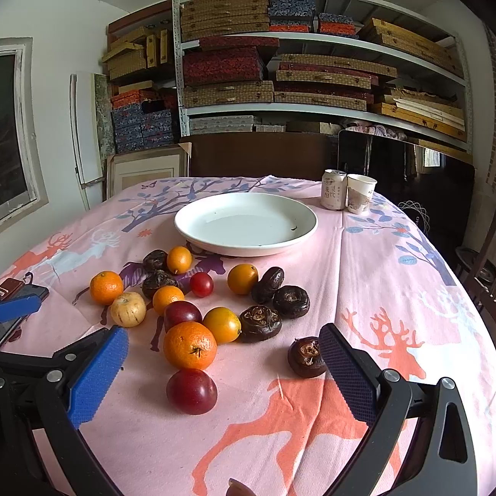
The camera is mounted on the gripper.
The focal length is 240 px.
Operator: If the robot collected items in top-down order as shown in the photo, which of the big orange at (189, 347) or the paper cup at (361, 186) would be collected earlier?
Robot: the paper cup
Operator: For someone opposite the camera, to bring the wrinkled dark brown fruit at (261, 322) closer to the paper cup, should I say move it to your right or left?
Robot: left
Operator: If the arm was aimed at the paper cup but stopped at the big orange at (189, 347), on which side of its target did it miss, right or left?
Robot: left
Operator: If the camera's view of one object were obstructed by the other after lining them up, which would be getting obstructed, the paper cup or the big orange at (189, 347)?
Robot: the paper cup
